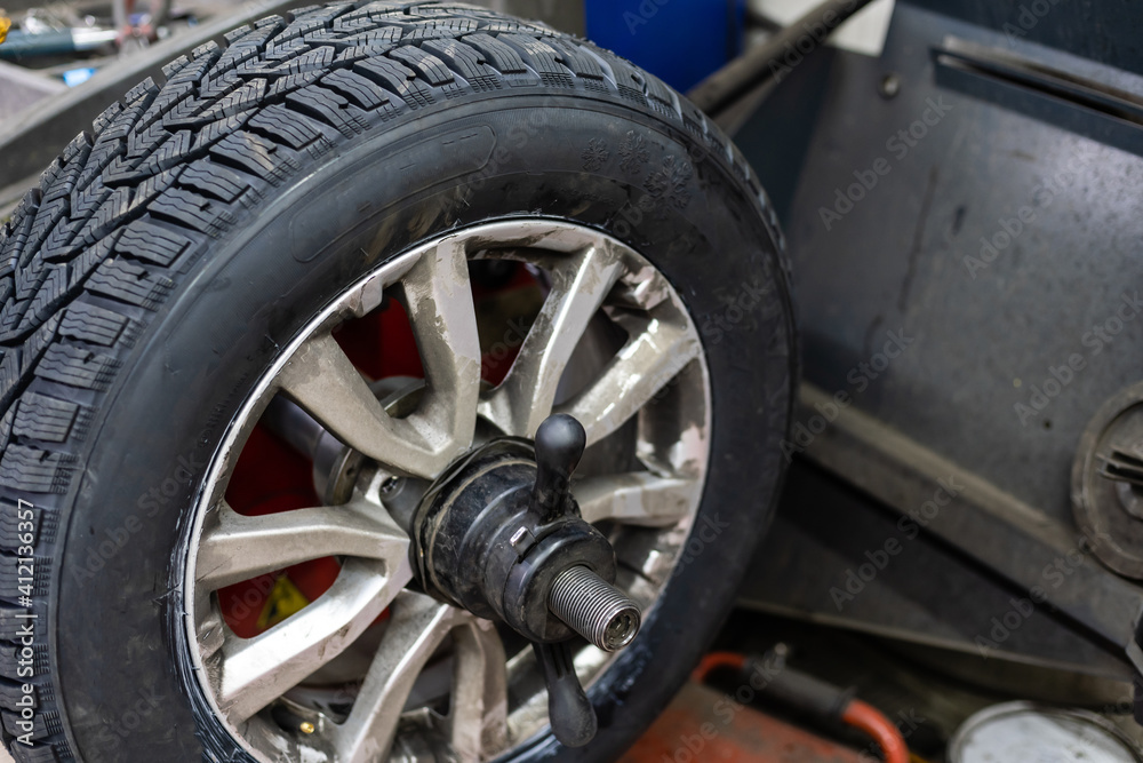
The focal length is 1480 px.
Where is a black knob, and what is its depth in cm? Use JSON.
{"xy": [556, 463], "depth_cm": 99.5}
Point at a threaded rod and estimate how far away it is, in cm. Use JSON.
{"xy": [594, 609], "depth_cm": 101.2}
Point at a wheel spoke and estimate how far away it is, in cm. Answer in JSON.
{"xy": [445, 348], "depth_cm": 105.5}
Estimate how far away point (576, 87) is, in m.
1.06
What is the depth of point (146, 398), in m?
0.93
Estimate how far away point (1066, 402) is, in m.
1.45
